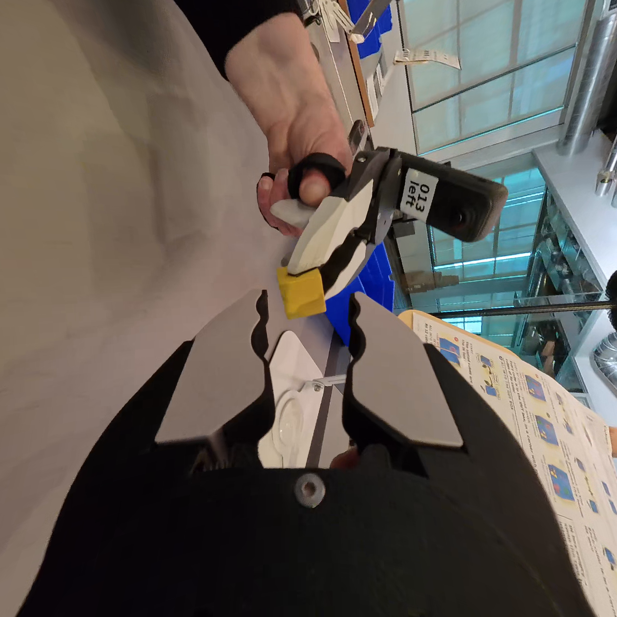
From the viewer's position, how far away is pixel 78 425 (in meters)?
0.168

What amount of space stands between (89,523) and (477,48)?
561.3 centimetres

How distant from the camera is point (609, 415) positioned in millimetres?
2858

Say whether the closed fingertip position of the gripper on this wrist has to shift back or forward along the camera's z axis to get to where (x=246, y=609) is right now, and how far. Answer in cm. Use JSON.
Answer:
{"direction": "back", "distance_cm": 10.7}

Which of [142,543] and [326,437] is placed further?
[326,437]

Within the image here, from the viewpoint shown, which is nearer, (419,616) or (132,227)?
(419,616)

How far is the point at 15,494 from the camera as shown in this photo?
141 mm

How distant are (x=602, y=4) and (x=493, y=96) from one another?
139.9cm

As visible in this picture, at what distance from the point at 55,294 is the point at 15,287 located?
1.7 cm

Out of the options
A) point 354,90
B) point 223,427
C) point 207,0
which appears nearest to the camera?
point 223,427

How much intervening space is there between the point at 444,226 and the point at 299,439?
0.341 m

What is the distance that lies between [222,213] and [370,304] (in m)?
0.245

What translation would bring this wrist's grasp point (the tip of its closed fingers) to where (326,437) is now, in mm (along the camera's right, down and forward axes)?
(33, 248, 338)

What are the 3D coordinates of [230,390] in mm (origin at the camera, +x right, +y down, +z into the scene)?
(-22, 24, 75)

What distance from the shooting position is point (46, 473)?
15.3 centimetres

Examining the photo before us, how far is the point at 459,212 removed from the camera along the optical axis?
0.667 ft

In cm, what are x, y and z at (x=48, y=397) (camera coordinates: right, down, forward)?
(-15.7, 5.4, 15.6)

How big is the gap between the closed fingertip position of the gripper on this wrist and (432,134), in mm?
5728

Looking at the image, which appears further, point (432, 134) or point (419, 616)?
point (432, 134)

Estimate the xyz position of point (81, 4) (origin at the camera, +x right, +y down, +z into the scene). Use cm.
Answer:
(-16.5, -22.1, 18.8)

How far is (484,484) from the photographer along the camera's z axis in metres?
0.055

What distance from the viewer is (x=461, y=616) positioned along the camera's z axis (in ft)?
0.122

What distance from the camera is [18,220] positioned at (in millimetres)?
152

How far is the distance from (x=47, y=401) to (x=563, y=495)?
1.606ft

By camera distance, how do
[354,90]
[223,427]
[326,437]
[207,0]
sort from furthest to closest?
[354,90] > [326,437] > [207,0] > [223,427]

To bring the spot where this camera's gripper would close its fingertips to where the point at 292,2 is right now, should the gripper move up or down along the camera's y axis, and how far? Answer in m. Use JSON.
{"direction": "up", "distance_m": 0.234}

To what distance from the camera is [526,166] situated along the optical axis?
13.988 ft
